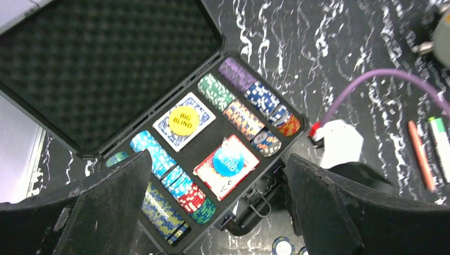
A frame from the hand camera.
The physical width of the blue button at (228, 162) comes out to 5.0 cm.
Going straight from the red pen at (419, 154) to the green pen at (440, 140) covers 5.5 cm.
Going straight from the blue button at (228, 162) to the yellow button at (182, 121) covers 10.1 cm.
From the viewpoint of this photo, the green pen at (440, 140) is 45.1 cm away.
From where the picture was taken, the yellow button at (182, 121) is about 38.1 cm away.
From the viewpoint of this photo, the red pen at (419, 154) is 44.5 cm away.
